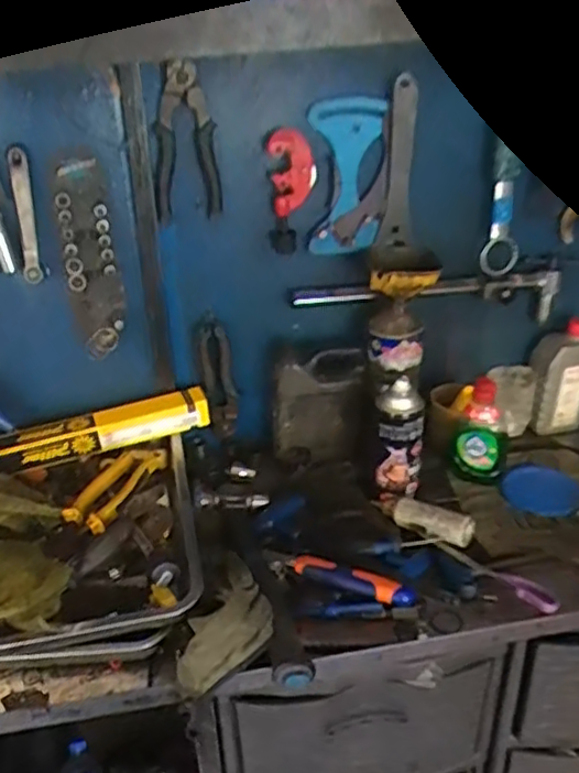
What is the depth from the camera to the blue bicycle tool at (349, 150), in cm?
91.4
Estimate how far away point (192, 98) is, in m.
0.854
